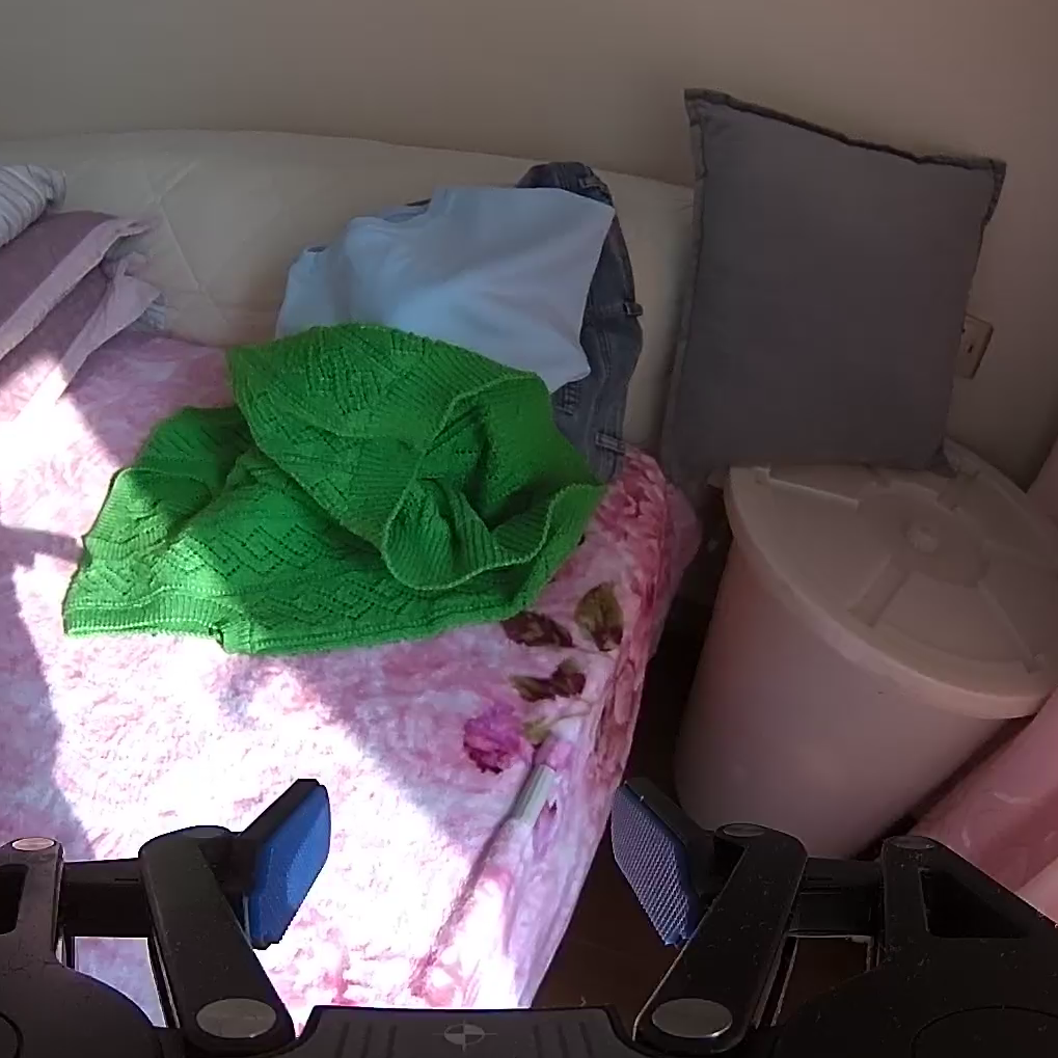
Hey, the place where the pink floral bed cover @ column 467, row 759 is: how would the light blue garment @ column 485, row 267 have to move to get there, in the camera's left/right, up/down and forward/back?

left by 0.018 m, down by 0.460 m and back by 0.060 m

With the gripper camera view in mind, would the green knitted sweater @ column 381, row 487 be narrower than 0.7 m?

yes

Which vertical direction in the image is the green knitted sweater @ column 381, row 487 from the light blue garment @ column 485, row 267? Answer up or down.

down

